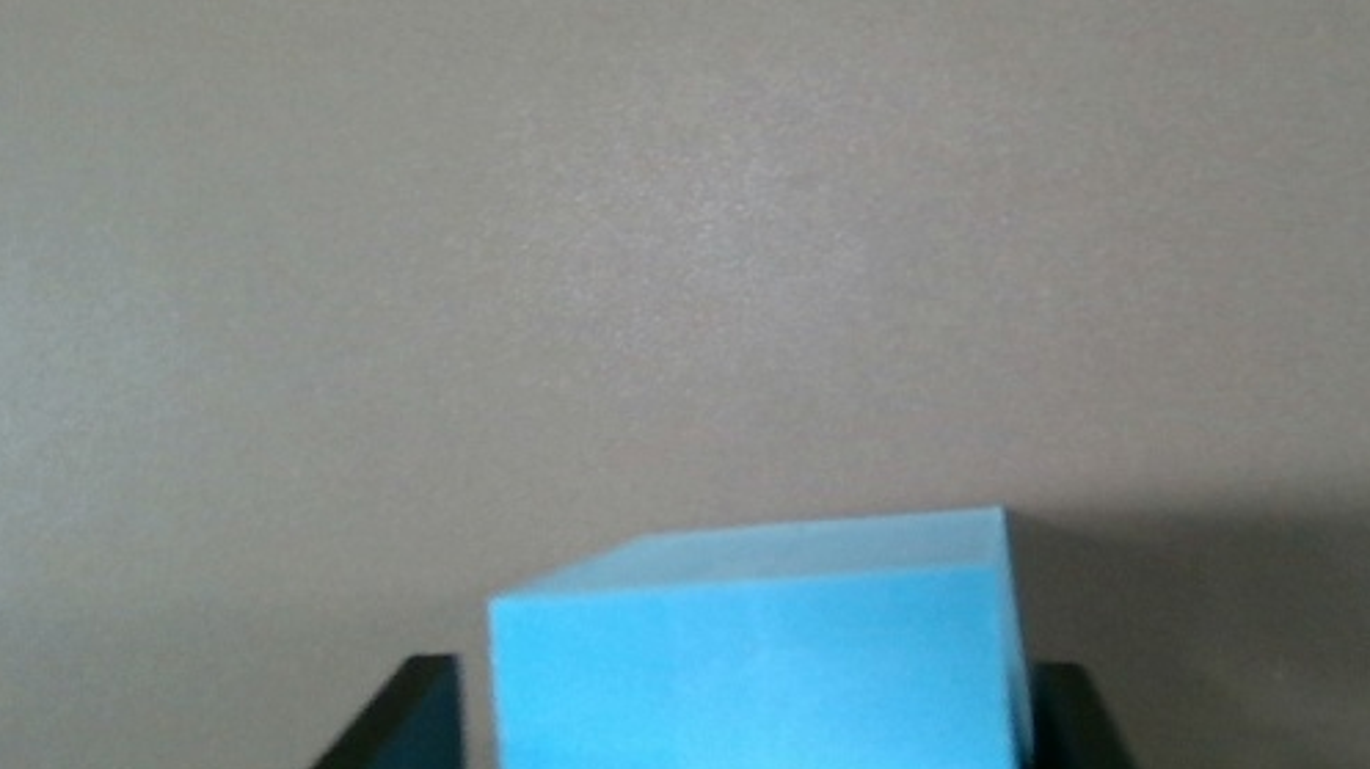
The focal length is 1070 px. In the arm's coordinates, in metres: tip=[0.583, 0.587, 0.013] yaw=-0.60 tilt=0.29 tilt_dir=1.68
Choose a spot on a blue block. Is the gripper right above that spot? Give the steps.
Blue block: at (751, 729)
Spot straight below the gripper: (755, 692)
Offset right in the image: about 0.011 m
Offset up in the image: about 0.007 m (measured parallel to the ground, though from here the point appears below the landing spot)
Image right, in the arm's axes = (cos(yaw), sin(yaw)) = (cos(-0.60), sin(-0.60)) = (0.825, -0.565)
Image up, in the arm's axes = (-sin(yaw), cos(yaw)) = (0.565, 0.825)
Move = offset right * image right + offset up * image up = 0.011 * (0.825, -0.565) + 0.007 * (0.565, 0.825) = (0.013, 0.000) m
New position = tip + move = (0.583, 0.587) + (0.013, 0.000) = (0.596, 0.587) m
Distance to move = sqrt(0.013^2 + 0.000^2) = 0.013 m
Lined up (within 0.02 m)? 0.013 < 0.02, so yes
